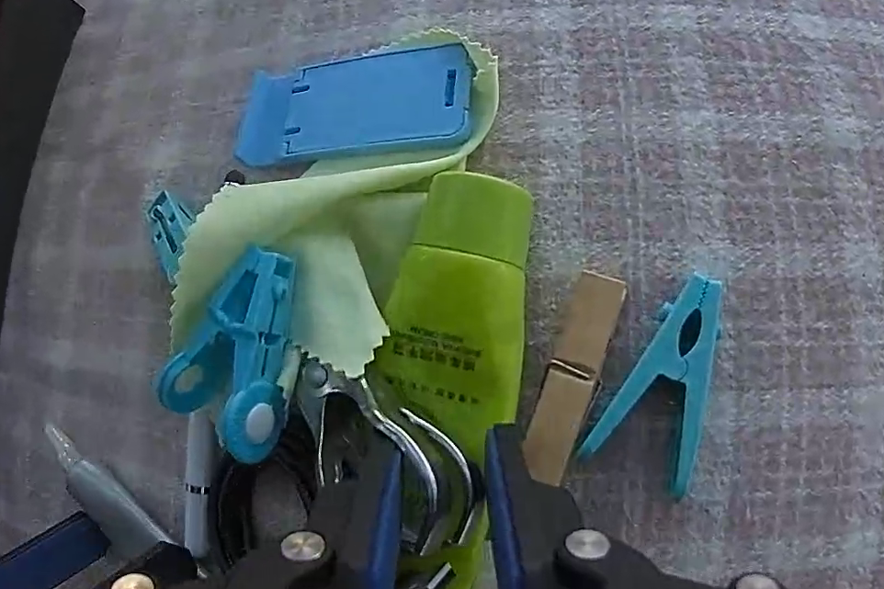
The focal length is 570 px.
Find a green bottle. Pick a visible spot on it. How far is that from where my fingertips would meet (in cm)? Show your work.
Where the fingertips would meet: pixel (449, 447), depth: about 12.9 cm
Green bottle: pixel (450, 356), depth: about 13.1 cm
Forward = object depth - fingertip depth = 13.1 - 12.9 = 0.2 cm
Right of the fingertips: about 0.0 cm
Down from the fingertips: about -2.1 cm
Straight-line distance = sqrt(forward^2 + right^2 + down^2) = sqrt(0.2^2 + 0.0^2 + (-2.1)^2) = 2.1 cm
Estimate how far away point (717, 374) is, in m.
0.132
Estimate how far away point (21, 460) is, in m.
0.188
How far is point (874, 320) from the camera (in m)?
0.122
